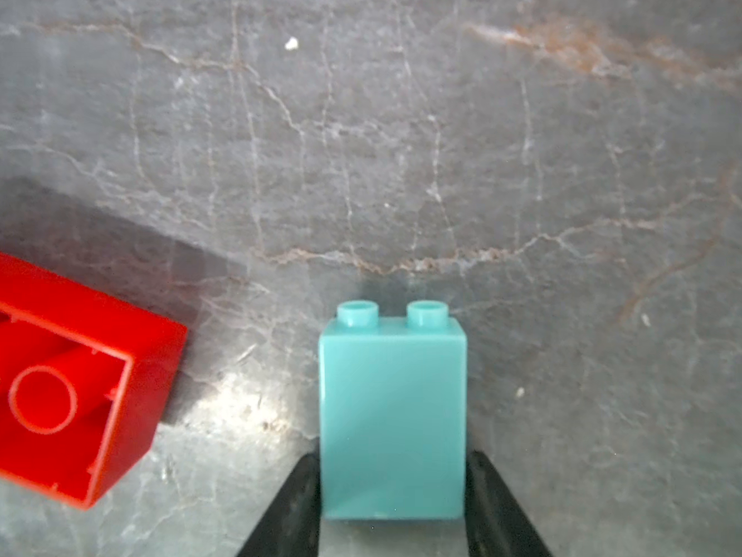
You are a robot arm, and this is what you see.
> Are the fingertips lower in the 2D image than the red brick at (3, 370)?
Yes.
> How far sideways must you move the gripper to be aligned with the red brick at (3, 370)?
Left: 8.1 cm.
